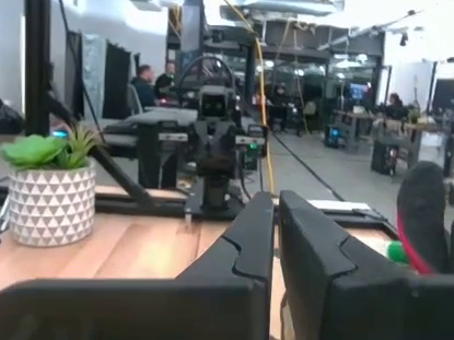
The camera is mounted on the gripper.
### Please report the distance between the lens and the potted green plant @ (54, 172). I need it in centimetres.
54.4

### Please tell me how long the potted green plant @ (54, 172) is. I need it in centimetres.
17.8

